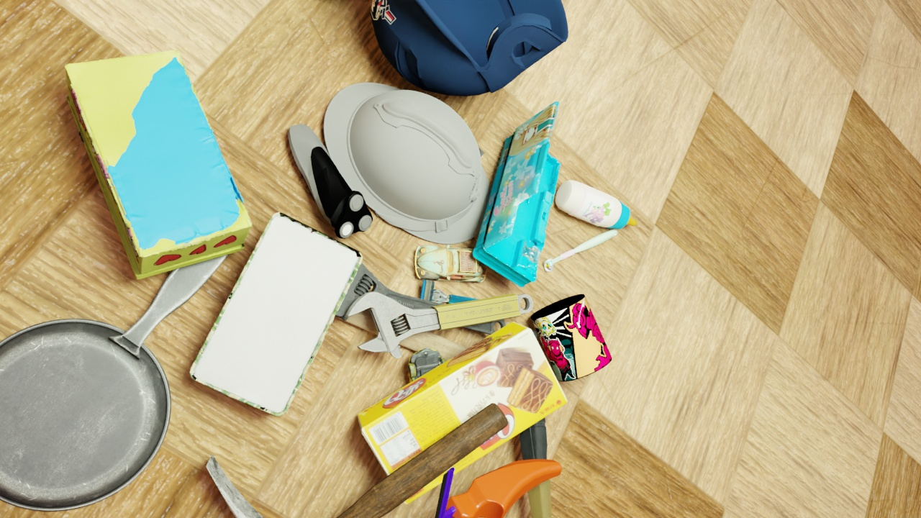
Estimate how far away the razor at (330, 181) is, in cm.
81.8
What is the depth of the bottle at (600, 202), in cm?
102.0
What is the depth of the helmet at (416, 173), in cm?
85.5
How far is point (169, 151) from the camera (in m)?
0.664
